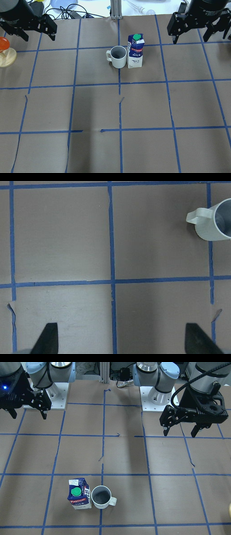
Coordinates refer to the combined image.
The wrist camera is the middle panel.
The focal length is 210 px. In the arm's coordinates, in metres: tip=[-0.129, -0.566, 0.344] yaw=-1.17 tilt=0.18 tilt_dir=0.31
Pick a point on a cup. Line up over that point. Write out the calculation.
Cup: pixel (228, 222)
Going straight down, the gripper lands at: (108, 286)
Offset right in the picture ≈ 0.283 m
Offset up in the picture ≈ 0.145 m
Picture right, in the arm's axes = (cos(yaw), sin(yaw)) = (cos(-1.17), sin(-1.17)) = (0.390, -0.921)
Picture up, in the arm's axes = (-sin(yaw), cos(yaw)) = (0.921, 0.390)
Move = offset right × picture right + offset up × picture up = 0.283 × (0.390, -0.921) + 0.145 × (0.921, 0.390) = (0.244, -0.204) m
Goal = tip + move = (-0.129, -0.566) + (0.244, -0.204) = (0.115, -0.770) m
Length of the move = √(0.244² + (-0.204)²) = 0.318 m
Lined up before moving (within 0.02 m)? 0.318 ≥ 0.02, so no
